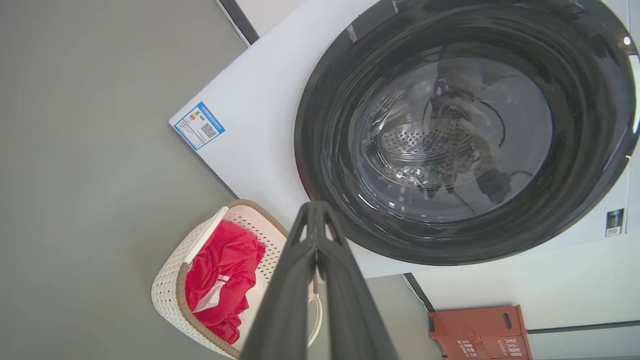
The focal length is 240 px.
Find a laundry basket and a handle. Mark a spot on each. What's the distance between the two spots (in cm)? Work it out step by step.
Laundry basket: pixel (243, 213), depth ≈ 49.8 cm
Handle: pixel (216, 219), depth ≈ 39.7 cm
Offset in the image plane ≈ 1.4 cm
Depth offset = 49.8 - 39.7 = 10.1 cm
Distance = √(offset in the image plane² + depth offset²) = √(1.4² + 10.1²) = 10.2 cm
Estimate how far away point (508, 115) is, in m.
0.366
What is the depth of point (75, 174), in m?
0.387
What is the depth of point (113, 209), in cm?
41.6
